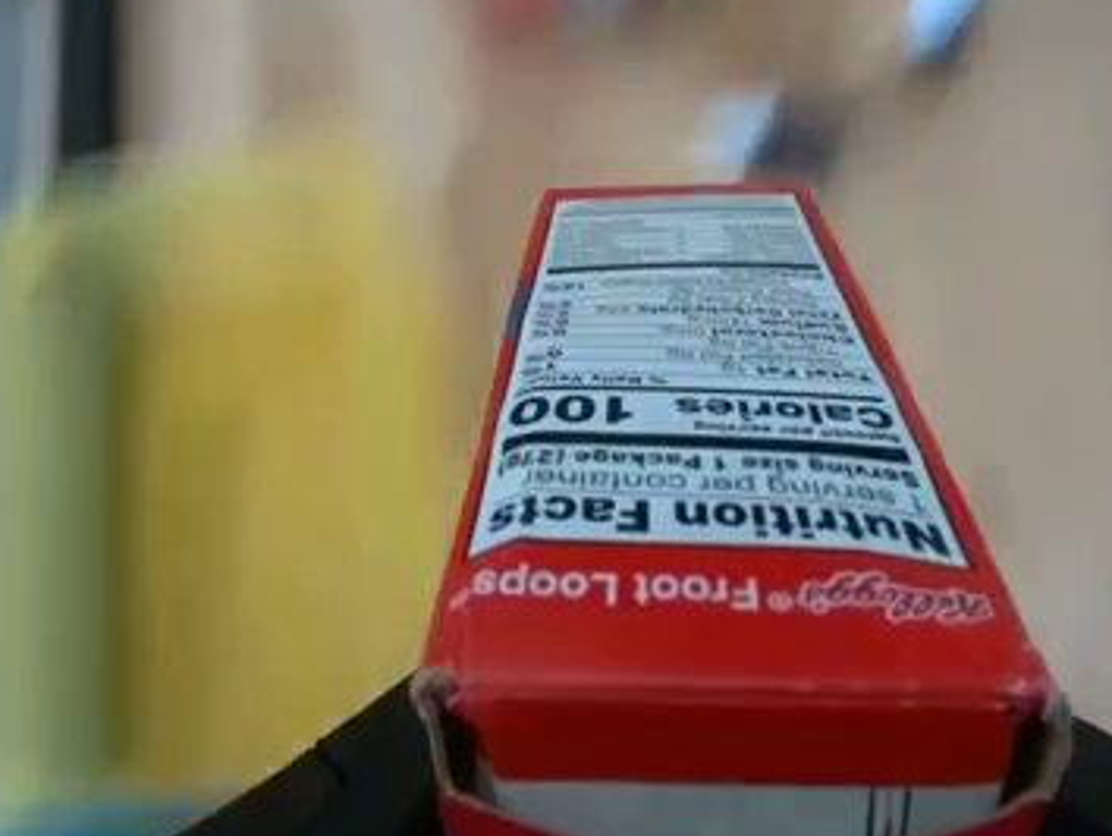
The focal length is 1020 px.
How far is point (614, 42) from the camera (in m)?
0.352
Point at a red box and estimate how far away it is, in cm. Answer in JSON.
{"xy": [742, 711], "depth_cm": 6.1}
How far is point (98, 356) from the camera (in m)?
0.348
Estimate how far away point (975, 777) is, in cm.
6.3
